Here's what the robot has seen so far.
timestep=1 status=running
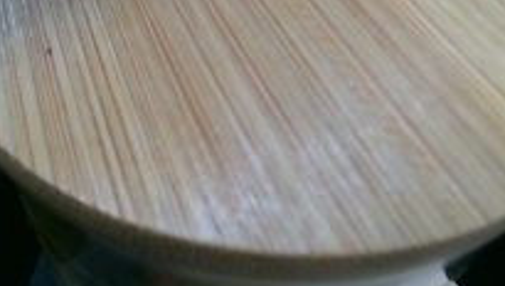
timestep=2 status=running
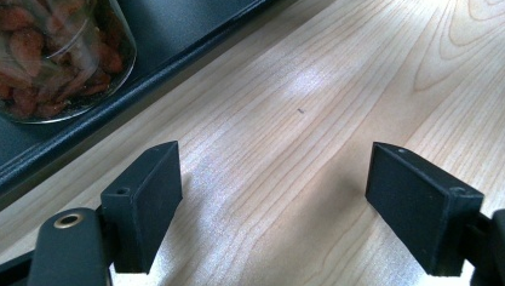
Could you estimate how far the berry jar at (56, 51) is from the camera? roughly 0.084 metres
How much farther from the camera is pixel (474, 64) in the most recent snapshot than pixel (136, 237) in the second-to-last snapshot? 0.092 metres
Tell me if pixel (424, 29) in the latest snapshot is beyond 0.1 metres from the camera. yep
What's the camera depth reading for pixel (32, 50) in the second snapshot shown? roughly 0.079 metres
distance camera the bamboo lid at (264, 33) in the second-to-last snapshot roughly 0.060 metres
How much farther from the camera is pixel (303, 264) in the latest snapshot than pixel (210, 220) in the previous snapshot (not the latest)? 0.046 metres
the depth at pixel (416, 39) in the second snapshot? roughly 0.147 metres
